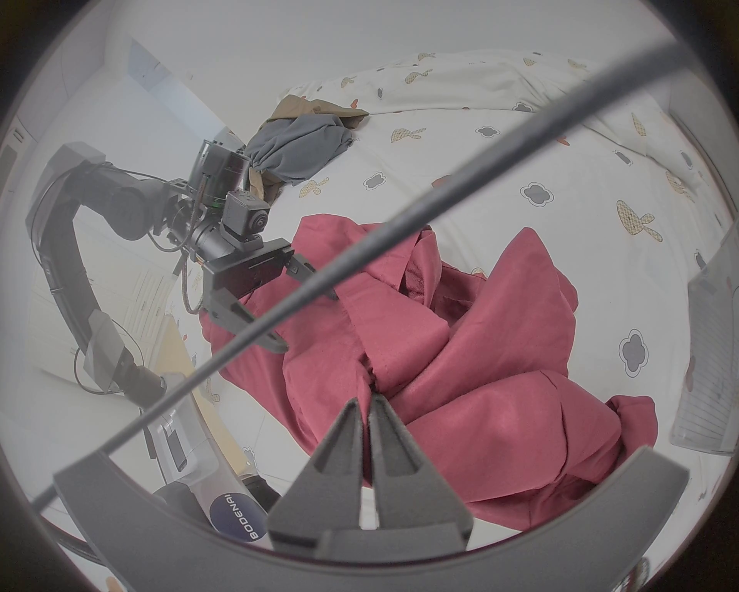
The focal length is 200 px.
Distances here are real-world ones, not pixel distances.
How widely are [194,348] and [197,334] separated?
0.136ft

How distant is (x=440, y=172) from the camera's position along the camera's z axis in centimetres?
28.9

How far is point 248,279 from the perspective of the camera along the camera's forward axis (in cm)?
16.8

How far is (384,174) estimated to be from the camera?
0.345m

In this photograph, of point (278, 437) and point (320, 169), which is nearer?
point (278, 437)

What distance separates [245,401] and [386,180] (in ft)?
1.504

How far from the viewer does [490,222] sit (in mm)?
223

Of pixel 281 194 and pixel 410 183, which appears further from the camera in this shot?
pixel 281 194

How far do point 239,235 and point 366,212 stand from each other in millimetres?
215

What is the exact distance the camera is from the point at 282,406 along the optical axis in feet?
0.636

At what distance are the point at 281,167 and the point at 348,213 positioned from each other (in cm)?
27.9

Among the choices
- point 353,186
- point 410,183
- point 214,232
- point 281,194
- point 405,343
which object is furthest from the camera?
point 281,194

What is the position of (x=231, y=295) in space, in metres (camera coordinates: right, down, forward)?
(-0.113, -0.001, 0.144)

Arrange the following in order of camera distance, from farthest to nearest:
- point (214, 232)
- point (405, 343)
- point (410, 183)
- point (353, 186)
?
point (353, 186), point (410, 183), point (214, 232), point (405, 343)

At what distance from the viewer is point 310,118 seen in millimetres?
388

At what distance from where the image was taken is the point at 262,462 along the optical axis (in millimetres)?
228

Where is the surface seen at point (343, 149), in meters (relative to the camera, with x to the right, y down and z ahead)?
(-0.067, -0.385, 0.453)

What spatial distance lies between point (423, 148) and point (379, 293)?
366 mm

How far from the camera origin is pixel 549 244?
0.592ft

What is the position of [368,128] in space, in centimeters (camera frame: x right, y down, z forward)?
(-0.2, -47.4, 46.6)

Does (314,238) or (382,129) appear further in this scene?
(382,129)

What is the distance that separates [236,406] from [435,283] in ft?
1.246

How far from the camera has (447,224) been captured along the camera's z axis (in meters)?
0.248
